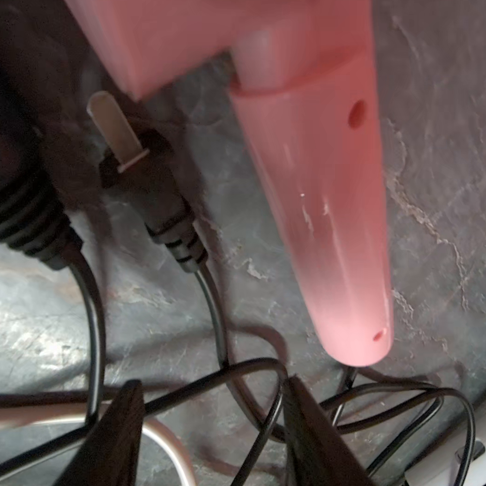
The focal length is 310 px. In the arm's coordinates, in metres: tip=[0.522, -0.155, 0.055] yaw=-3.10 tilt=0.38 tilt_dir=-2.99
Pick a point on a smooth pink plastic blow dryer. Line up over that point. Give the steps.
Smooth pink plastic blow dryer: pixel (310, 182)
Where the gripper would land: (179, 313)
Offset right in the picture ≈ 0.026 m
Offset up in the picture ≈ 0.061 m
Picture right, in the arm's axes = (cos(yaw), sin(yaw)) = (cos(-3.10), sin(-3.10)) = (-0.999, -0.042)
Picture up, in the arm's axes = (-sin(yaw), cos(yaw)) = (0.042, -0.999)
Move = offset right · picture right + offset up · picture up = 0.026 · (-0.999, -0.042) + 0.061 · (0.042, -0.999) = (-0.023, -0.062) m
Target = tip + move = (0.522, -0.155) + (-0.023, -0.062) = (0.499, -0.217) m
Distance to move = √((-0.023)² + (-0.062)²) = 0.066 m
Lined up already (within 0.02 m)? 0.066 ≥ 0.02, so no
